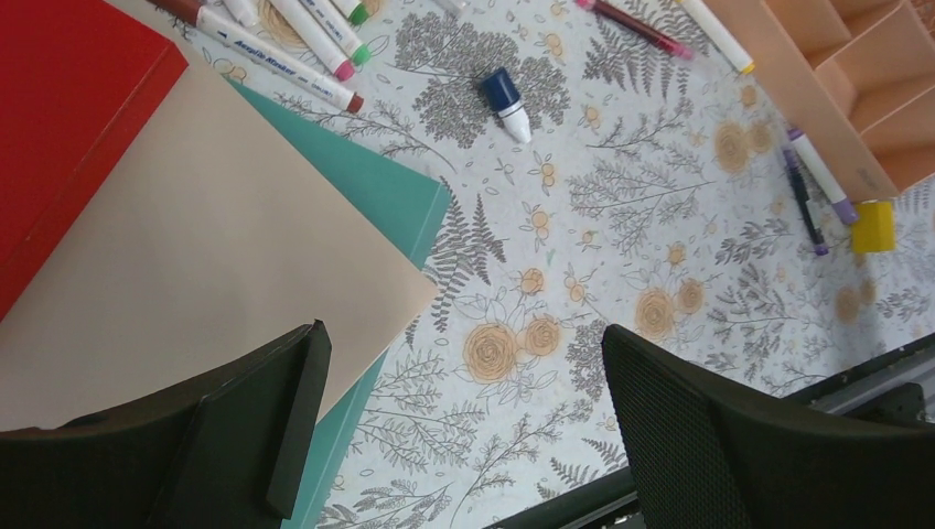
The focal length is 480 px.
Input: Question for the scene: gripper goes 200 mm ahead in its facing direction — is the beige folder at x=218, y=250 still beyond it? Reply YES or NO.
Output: NO
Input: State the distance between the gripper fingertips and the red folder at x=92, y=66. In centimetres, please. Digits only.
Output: 20.5
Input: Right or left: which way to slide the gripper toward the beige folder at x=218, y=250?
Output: left
